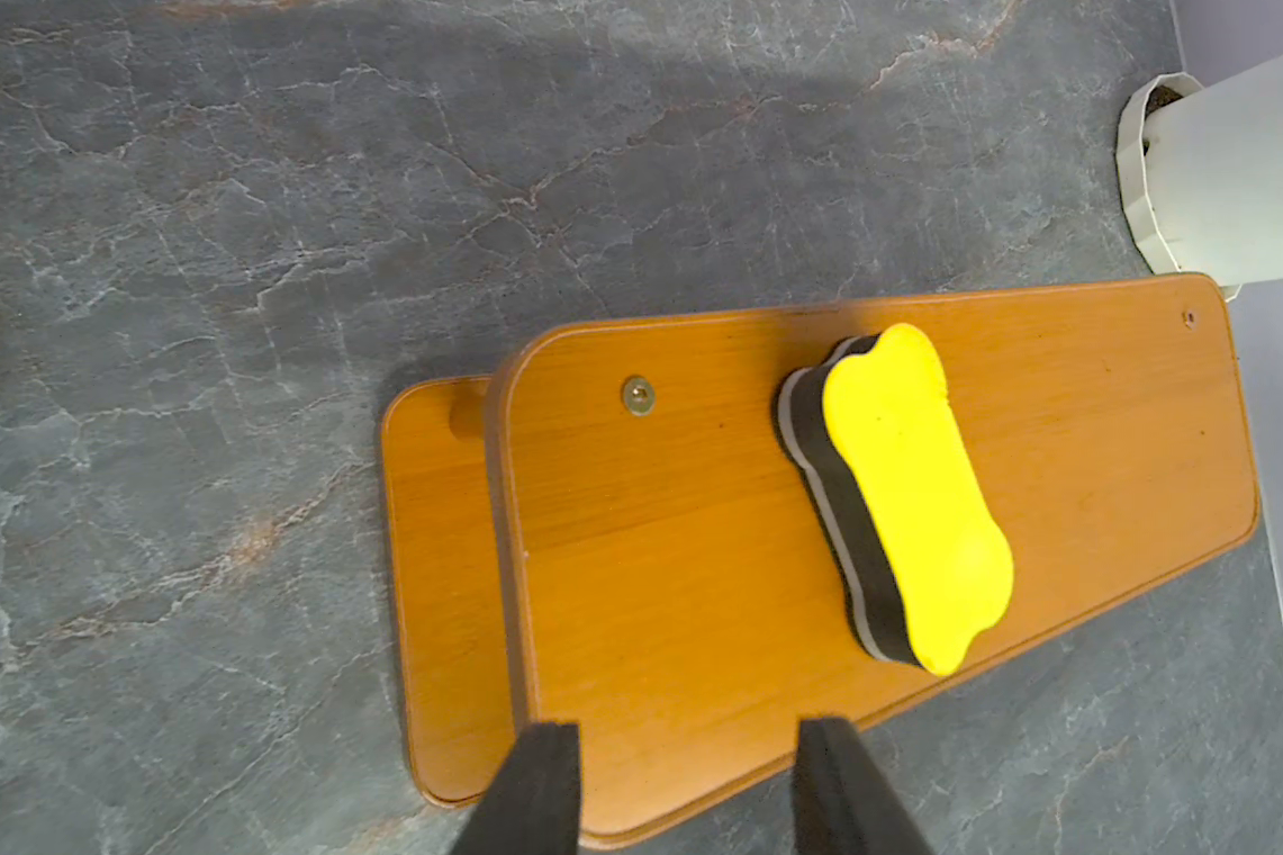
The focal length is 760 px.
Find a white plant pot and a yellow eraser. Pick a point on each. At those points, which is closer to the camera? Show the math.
White plant pot: pixel (1254, 196), depth ≈ 47.7 cm
Yellow eraser: pixel (864, 407), depth ≈ 16.5 cm
Compare the depths: 16.5 < 47.7
Closer: yellow eraser
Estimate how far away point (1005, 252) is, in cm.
46.1
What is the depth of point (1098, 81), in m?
0.55
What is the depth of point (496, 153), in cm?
30.3
